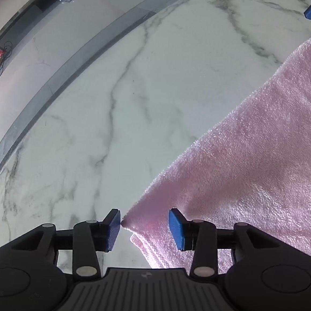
- farther of the pink towel at [262, 161] and the marble table at [87, 121]: The marble table.
- Euclidean the marble table at [87, 121]–the pink towel at [262, 161]: 22.7cm.
- distant one of the point at [238, 39], the point at [154, 189]: The point at [238, 39].
- the point at [182, 122] → the point at [154, 189] length: 8.8cm.
- depth of the point at [276, 154]: 15.3cm.
